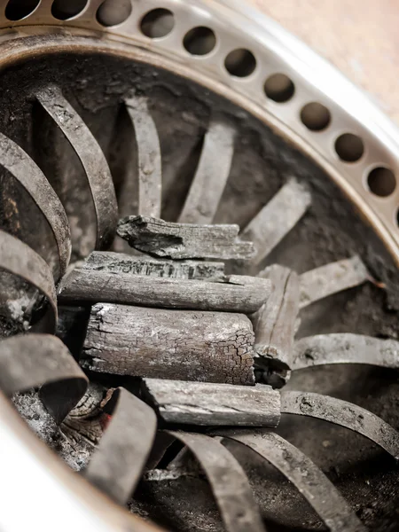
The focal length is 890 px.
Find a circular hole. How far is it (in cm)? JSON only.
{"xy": [158, 23], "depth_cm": 55.7}
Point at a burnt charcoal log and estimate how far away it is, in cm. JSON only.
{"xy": [165, 291], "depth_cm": 49.0}
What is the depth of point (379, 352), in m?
0.547
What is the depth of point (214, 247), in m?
0.521
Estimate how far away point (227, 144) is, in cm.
58.4
